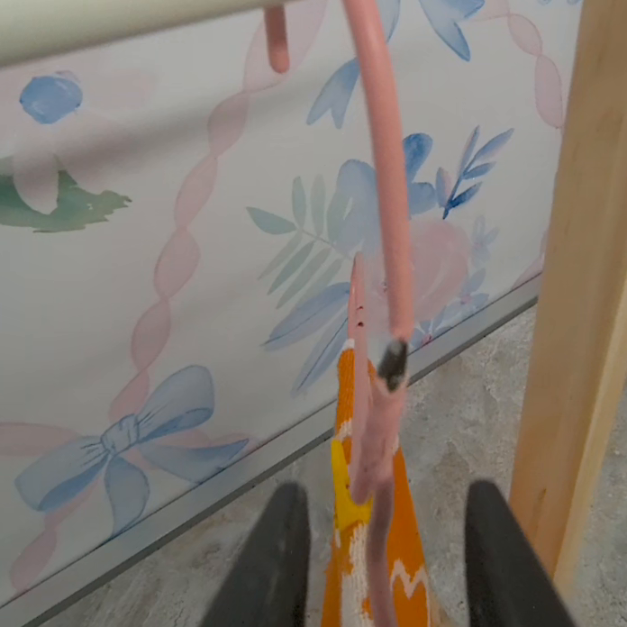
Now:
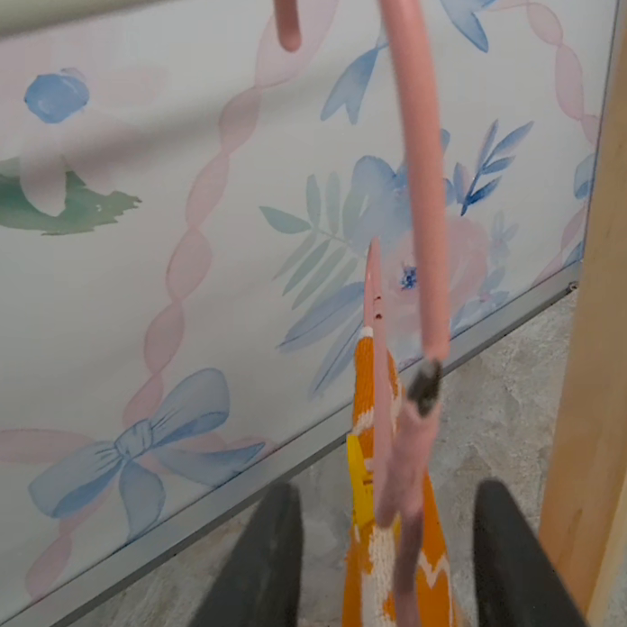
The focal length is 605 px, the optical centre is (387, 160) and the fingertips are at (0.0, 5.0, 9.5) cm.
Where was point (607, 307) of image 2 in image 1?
[562, 298]
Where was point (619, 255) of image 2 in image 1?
[573, 256]
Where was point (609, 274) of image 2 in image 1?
[564, 268]
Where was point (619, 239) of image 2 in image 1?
[574, 241]
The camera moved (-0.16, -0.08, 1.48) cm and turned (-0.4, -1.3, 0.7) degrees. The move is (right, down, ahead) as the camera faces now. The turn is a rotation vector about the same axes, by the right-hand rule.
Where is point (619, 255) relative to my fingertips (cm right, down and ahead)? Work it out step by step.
Match in image 1: (573, 256)
Lens distortion: small
With the camera's turn undone = (573, 256) rotated by (0.4, 1.3, -0.7) degrees = (589, 250)
Shift in x = 589 - 619 = -30 px
Pixels from centre = 589 - 387 = 202 px
Depth = (focal length · move right - pixels from centre · move ahead) / shift = (605 · (-0.16) - 202 · 1.48) / (-30) = (-96.8 - 298.96) / (-30) = -395.76 / (-30) = 13.2 cm
Right of the camera ≈ 5.1 cm
Down from the camera ≈ 1.9 cm
Offset = (right, down, depth) - fingertips = (5.1, 1.9, 13.2) - (0.0, 5.0, 9.5) = (5.1, -3.1, 3.7) cm
If I closed now, would that point be between the fingertips? no
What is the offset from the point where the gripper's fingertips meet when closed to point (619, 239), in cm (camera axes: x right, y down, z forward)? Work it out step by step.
Match in image 1: (574, 241)
Lens distortion: small
With the camera's turn undone = (574, 241) rotated by (0.4, 1.3, -0.7) degrees = (590, 235)
Shift in x = 590 - 619 = -29 px
Pixels from centre = 590 - 387 = 203 px
Depth = (focal length · move right - pixels from centre · move ahead) / shift = (605 · (-0.16) - 203 · 1.48) / (-29) = (-96.8 - 300.44) / (-29) = -397.24 / (-29) = 13.7 cm
Right of the camera = (x - centre x) · depth / focal length = (619 - 387) · 13.7 / 605 = 5.3 cm
Down from the camera = (y - centre y) · depth / focal length = (239 - 160) · 13.7 / 605 = 1.8 cm
Offset = (right, down, depth) - fingertips = (5.3, 1.8, 13.7) - (0.0, 5.0, 9.5) = (5.3, -3.2, 4.2) cm
If I closed now, would that point be between the fingertips? no
